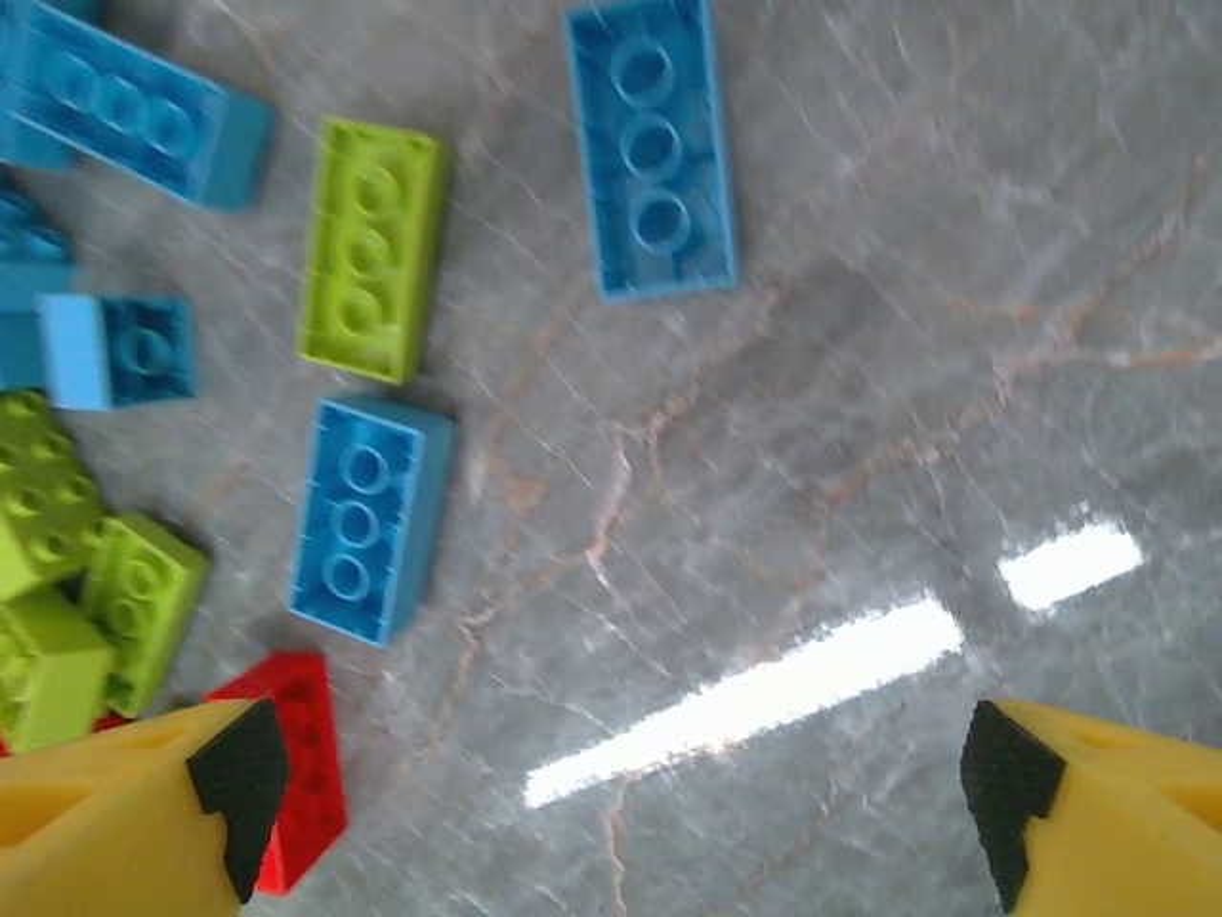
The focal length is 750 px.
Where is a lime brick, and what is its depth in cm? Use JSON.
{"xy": [373, 251], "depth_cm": 20.1}
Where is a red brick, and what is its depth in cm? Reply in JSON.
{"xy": [310, 767], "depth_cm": 23.3}
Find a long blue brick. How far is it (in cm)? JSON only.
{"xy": [134, 125], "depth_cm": 19.9}
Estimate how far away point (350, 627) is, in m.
0.210
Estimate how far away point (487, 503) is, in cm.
21.6
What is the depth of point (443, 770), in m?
0.237
